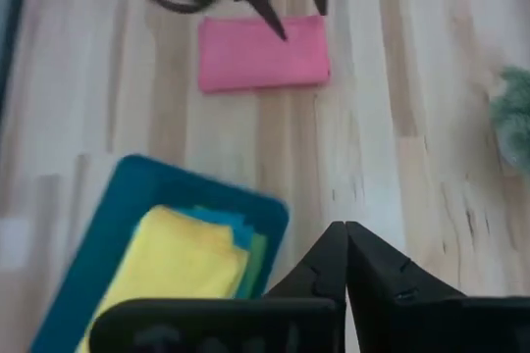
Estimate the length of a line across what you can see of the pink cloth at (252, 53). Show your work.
Actual size ≈ 16.4 cm
Edges: (201, 55), (327, 52)
Size in pixels = sqrt((327 - 201)^2 + (55 - 52)^2) = 126 px
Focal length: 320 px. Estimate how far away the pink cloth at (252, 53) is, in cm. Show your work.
Distance = focal length * actual size / size in pixels = 320 * 16.4 / 126 = 41.7 cm
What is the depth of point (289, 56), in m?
0.409
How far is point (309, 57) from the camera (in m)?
0.410
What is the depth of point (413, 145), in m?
0.401
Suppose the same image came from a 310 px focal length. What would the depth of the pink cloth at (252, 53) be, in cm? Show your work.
Distance = focal length * actual size / size in pixels = 310 * 16.4 / 126 = 40.3 cm
